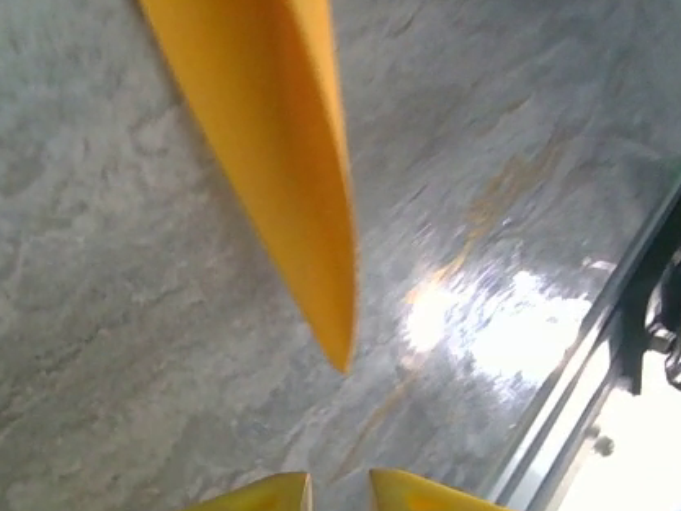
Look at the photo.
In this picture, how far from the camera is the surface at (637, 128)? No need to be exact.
23 centimeters.

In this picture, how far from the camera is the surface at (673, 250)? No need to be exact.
28 centimeters.

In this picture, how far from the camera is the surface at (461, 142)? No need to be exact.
14 centimeters.

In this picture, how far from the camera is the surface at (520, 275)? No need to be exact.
18 centimeters.

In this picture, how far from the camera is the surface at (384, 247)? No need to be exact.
13 centimeters.

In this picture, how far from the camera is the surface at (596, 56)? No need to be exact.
19 centimeters.

